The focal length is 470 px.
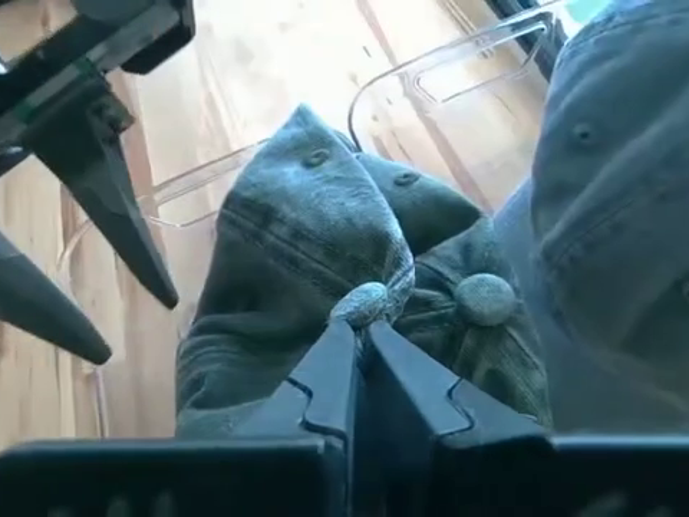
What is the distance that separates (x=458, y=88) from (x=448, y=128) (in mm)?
40

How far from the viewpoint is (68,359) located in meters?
0.334

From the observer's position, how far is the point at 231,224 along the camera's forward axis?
0.552 feet

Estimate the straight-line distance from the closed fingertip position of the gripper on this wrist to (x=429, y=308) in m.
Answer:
0.036

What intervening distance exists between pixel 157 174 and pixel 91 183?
0.260m

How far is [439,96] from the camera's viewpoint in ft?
1.213

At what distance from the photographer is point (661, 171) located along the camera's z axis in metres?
0.138

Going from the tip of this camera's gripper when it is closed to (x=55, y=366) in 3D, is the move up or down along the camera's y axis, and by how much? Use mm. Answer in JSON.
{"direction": "down", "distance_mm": 63}

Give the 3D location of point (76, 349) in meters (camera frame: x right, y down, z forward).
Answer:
(-0.096, 0.033, 0.159)

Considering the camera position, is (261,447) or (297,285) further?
(297,285)

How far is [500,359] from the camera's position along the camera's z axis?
13.0 centimetres

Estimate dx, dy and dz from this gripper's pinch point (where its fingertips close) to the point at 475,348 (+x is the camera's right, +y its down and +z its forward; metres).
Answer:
(0.032, 0.006, 0.022)

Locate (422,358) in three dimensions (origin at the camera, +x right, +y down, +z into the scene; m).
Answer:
(0.014, 0.018, 0.083)

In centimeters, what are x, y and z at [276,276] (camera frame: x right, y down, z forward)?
(-2.3, 0.6, 15.2)

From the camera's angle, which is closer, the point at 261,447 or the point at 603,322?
the point at 261,447

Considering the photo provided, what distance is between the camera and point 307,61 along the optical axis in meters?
0.413

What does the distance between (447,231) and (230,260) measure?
0.077m

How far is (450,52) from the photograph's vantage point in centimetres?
38.6

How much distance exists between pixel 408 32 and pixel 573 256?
1.021 ft

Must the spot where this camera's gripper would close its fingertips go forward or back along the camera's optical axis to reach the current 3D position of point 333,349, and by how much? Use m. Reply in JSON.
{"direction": "back", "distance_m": 0.023}

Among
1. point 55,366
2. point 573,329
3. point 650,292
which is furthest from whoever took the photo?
point 55,366

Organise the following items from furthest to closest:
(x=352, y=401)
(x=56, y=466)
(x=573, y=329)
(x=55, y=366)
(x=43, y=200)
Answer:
(x=43, y=200) → (x=55, y=366) → (x=573, y=329) → (x=352, y=401) → (x=56, y=466)

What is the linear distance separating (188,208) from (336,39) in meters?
0.203

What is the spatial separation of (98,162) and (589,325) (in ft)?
0.586

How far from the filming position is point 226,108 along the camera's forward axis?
1.338ft

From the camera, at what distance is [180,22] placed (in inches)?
6.36
